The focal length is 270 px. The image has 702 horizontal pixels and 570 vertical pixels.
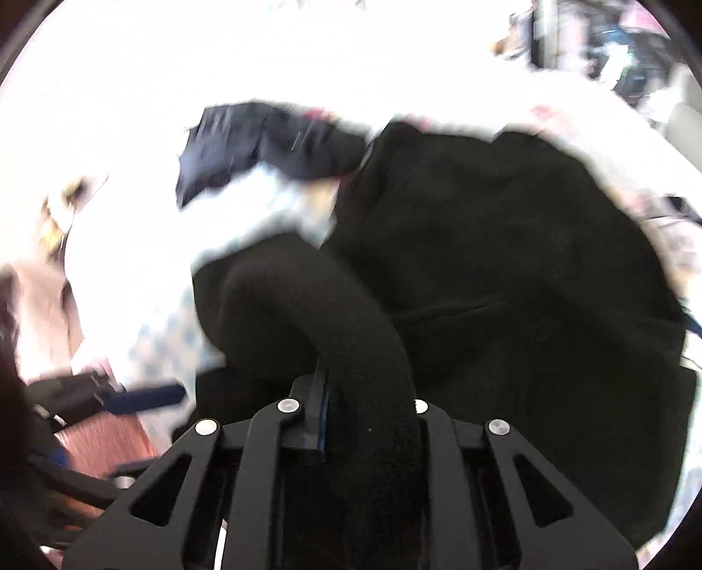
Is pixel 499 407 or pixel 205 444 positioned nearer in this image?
pixel 205 444

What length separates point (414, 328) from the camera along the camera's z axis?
159 mm

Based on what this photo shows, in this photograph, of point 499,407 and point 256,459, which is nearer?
point 256,459

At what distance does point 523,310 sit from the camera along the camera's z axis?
0.17 m

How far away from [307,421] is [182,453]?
4.2cm

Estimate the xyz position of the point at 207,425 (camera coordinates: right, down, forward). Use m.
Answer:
(-0.045, 0.043, 0.070)

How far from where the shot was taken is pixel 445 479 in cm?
5.2

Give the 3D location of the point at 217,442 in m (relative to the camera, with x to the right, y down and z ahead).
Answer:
(-0.039, 0.045, 0.064)

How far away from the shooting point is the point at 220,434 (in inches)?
2.66

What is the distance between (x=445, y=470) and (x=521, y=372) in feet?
0.41

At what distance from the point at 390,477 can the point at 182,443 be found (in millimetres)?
62

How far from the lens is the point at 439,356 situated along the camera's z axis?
0.507 ft

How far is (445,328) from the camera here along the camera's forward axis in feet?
0.52

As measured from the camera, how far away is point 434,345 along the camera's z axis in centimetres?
15.6

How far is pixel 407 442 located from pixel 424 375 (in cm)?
8.8

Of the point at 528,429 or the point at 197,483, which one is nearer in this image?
the point at 197,483

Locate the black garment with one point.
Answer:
(504, 262)

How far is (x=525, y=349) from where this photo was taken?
0.498ft
